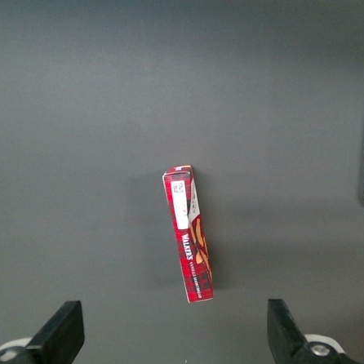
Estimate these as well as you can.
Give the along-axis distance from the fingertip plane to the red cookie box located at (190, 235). 0.316m
